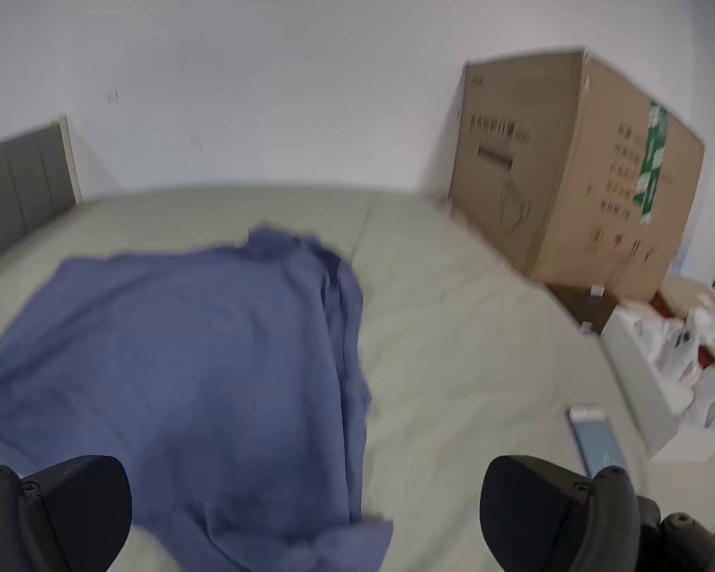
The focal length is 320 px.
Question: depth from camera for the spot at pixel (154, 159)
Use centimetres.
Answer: 95.7

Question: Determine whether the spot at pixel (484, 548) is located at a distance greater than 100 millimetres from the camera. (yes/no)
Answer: Yes

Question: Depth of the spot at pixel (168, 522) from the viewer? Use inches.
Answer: 7.1

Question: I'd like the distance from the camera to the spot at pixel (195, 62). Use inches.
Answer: 31.5

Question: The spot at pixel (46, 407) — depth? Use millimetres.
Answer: 229

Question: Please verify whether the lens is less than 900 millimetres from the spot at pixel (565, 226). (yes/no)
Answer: Yes

